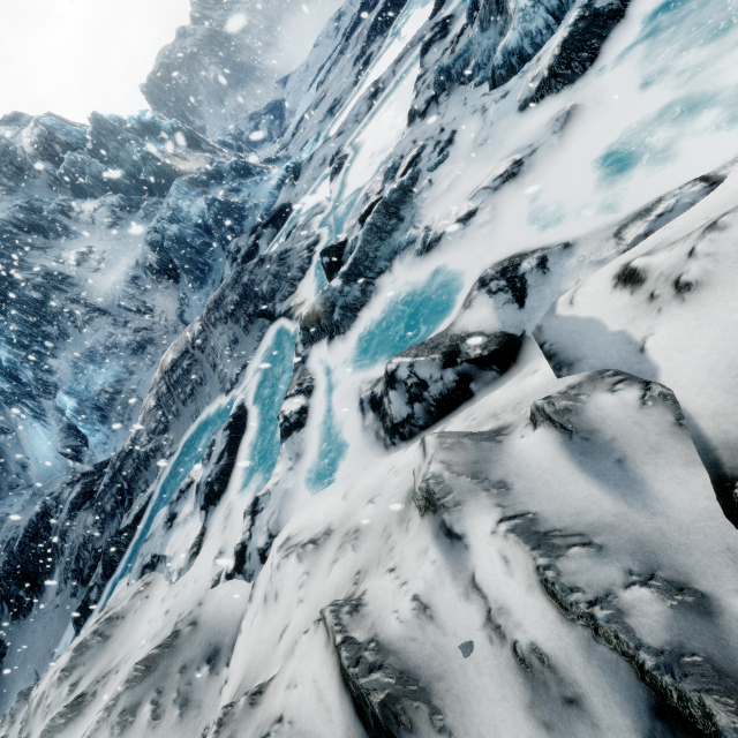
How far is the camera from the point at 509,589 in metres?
1.93

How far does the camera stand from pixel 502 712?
5.89 feet

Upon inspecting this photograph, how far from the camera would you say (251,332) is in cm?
1122

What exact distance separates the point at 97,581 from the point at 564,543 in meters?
14.2

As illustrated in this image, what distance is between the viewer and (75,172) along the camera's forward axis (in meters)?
34.2

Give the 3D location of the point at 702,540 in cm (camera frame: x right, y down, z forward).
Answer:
(153, 79, 170)

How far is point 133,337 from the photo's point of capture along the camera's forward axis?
22.6 metres

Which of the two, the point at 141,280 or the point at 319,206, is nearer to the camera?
the point at 319,206

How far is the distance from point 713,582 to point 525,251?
11.9 ft

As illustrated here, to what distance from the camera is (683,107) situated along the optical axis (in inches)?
157

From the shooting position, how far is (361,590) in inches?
108

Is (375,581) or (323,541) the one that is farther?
(323,541)

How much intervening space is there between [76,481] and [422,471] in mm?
18368

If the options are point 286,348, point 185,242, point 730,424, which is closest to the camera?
point 730,424

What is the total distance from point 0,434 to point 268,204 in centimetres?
3422

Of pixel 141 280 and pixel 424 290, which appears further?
pixel 141 280

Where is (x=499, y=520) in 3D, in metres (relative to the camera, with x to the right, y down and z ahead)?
(0.76, 0.88, 2.14)

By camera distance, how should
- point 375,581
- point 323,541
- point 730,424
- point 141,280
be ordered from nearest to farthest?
point 730,424 → point 375,581 → point 323,541 → point 141,280

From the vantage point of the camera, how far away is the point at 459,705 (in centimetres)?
191

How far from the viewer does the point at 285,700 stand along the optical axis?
8.53 feet

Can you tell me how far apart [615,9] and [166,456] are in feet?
48.8

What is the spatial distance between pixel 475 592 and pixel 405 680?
0.62m

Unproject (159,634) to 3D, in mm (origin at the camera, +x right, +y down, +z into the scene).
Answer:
(-3277, 4161, 5777)
